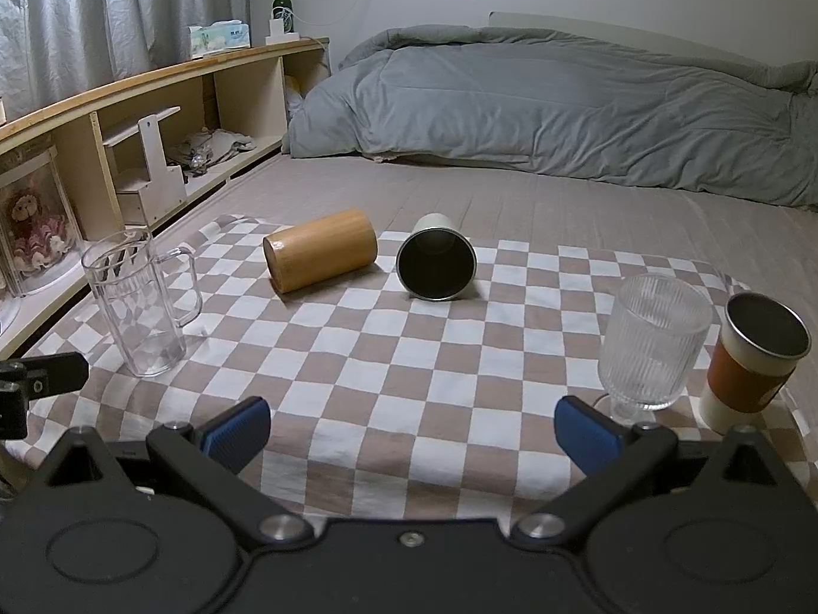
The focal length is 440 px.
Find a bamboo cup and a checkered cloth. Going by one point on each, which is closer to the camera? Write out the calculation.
Bamboo cup: at (322, 249), depth ≈ 48.6 cm
Checkered cloth: at (407, 407), depth ≈ 35.7 cm
Compare the depths: 35.7 < 48.6
Closer to the camera: checkered cloth
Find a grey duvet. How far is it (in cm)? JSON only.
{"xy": [540, 101], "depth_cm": 104.4}
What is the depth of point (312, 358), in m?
0.406
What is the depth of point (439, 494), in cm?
29.6
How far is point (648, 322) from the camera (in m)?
0.250
